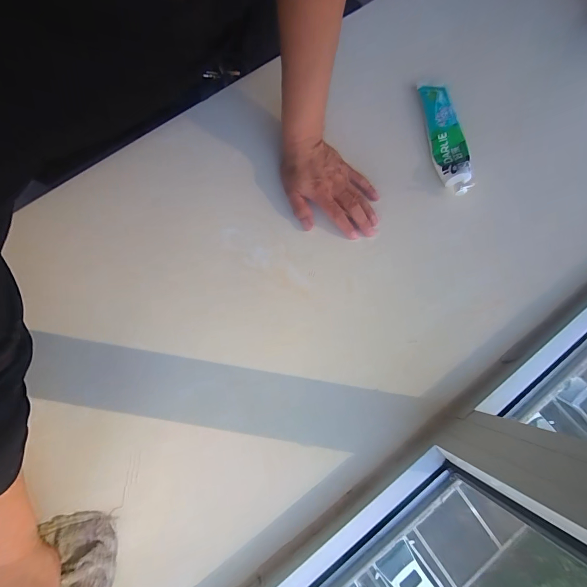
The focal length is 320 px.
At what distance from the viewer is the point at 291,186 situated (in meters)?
0.480

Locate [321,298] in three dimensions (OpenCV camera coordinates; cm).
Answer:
(4.2, 0.8, 48.4)

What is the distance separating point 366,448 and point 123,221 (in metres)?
0.466

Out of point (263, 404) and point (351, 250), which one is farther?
point (351, 250)

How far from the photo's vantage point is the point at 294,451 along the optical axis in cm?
44.1

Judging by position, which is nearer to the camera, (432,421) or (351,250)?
(432,421)

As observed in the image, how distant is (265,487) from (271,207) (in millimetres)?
403

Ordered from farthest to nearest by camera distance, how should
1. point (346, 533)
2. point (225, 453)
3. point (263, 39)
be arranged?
point (263, 39), point (225, 453), point (346, 533)

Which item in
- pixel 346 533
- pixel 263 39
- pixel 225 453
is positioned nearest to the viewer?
pixel 346 533

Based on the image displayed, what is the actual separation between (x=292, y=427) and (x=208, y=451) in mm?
123

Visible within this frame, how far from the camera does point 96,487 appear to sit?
413 millimetres

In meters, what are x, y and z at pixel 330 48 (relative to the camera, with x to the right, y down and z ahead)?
(0.046, -0.303, 0.399)

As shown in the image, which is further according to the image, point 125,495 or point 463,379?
point 463,379

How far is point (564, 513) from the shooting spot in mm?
229

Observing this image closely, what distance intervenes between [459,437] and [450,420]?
1.27 inches

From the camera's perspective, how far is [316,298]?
48.3 cm

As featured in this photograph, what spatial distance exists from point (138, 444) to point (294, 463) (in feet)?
0.683

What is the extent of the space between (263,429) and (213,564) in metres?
0.189

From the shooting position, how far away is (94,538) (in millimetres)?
398

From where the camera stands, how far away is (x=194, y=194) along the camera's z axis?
1.629ft

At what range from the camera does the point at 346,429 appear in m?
0.439

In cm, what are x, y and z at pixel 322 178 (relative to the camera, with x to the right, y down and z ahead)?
(4.3, -16.8, 47.1)

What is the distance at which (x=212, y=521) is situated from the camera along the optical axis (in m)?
0.437
